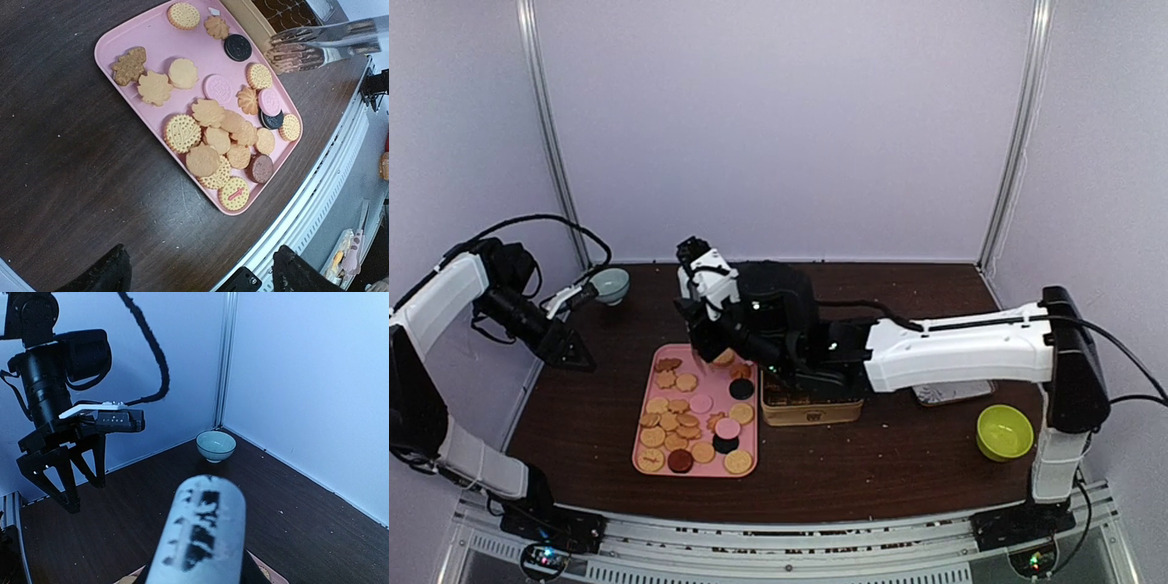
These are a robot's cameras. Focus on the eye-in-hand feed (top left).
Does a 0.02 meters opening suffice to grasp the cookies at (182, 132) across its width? No.
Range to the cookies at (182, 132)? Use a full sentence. The cookies at (182, 132) sits 0.247 meters from the camera.
